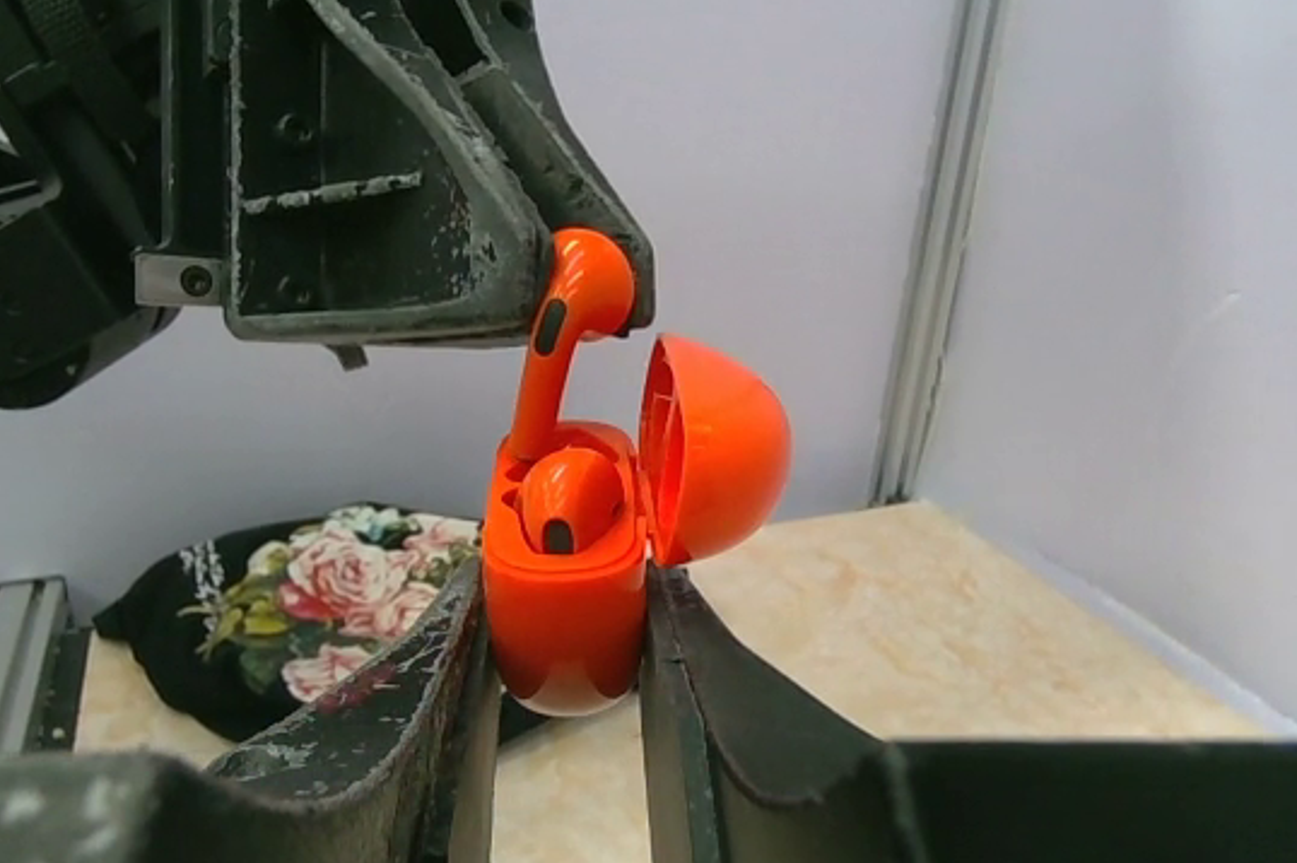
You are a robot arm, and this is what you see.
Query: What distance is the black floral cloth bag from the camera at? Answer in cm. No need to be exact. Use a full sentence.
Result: The distance from the camera to the black floral cloth bag is 56 centimeters.
